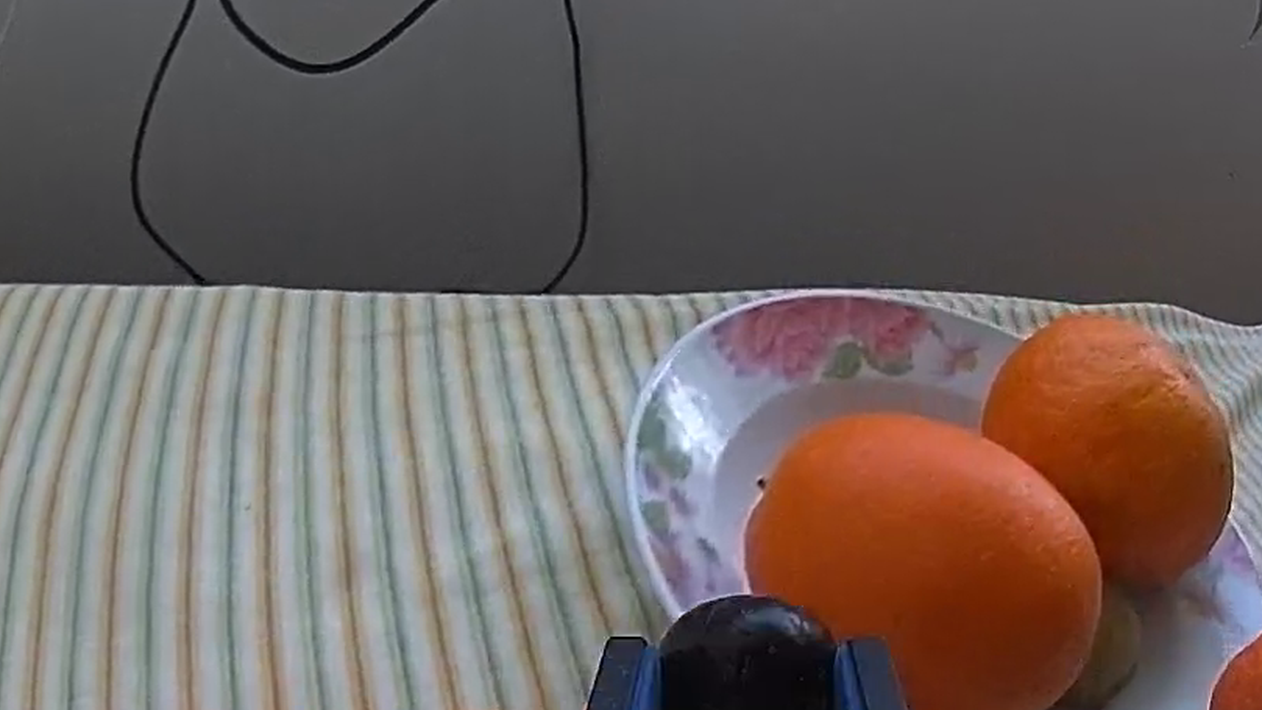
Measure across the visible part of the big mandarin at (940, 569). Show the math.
True size ≈ 7.4 cm
Edges: (792, 445), (1072, 679)
Size in the image = √((1072 - 792)² + (679 - 445)²) = 365 px
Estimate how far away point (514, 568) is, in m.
0.218
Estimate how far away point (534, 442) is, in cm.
25.2
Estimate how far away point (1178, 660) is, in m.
0.227
